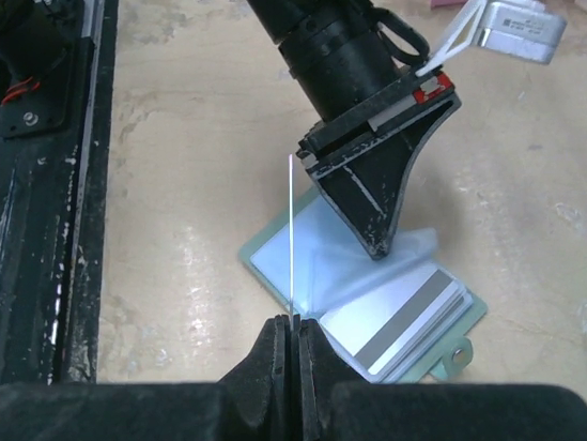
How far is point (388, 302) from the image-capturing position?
32.2cm

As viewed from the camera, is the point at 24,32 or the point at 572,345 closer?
the point at 572,345

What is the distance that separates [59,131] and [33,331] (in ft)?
0.665

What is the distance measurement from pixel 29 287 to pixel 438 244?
340 millimetres

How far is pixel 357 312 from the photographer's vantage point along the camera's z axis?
1.060 feet

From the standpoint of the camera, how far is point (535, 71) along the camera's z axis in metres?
0.402

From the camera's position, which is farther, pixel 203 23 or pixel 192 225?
pixel 203 23

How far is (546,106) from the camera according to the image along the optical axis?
384 mm

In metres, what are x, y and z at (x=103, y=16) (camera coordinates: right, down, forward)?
(-0.224, -0.239, 0.547)

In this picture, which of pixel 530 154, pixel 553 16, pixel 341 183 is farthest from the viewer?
pixel 530 154

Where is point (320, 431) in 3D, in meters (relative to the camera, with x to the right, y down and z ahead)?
(0.002, 0.019, 0.042)

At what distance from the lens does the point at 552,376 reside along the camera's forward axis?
295 mm

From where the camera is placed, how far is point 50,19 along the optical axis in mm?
529

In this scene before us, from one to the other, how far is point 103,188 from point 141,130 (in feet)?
0.228

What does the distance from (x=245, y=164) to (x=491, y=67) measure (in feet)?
0.774

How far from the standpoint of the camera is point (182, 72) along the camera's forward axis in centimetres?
48.1

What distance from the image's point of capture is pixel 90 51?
0.520 meters

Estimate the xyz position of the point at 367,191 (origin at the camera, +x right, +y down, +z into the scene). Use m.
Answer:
(0.048, -0.019, 0.302)

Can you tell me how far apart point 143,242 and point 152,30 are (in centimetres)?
26.1

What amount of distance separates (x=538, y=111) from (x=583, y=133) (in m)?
0.038

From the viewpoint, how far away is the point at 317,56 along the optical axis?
267mm

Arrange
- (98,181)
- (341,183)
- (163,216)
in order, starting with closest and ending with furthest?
(341,183) → (163,216) → (98,181)

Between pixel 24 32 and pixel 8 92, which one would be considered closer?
pixel 24 32
